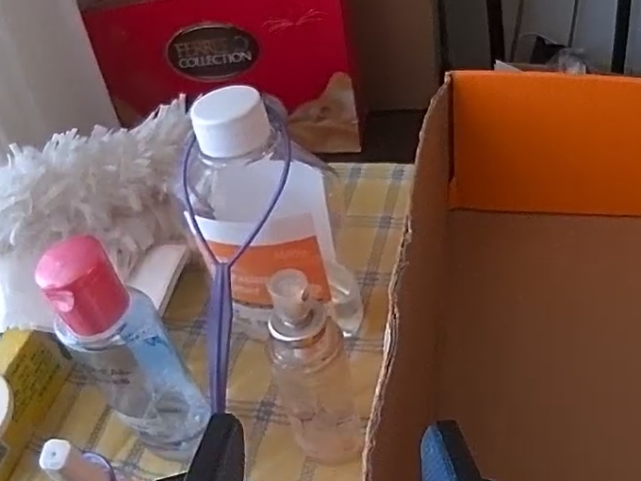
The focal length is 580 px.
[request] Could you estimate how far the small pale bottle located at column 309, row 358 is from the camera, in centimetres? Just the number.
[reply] 20.4
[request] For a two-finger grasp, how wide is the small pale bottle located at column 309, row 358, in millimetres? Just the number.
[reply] 28
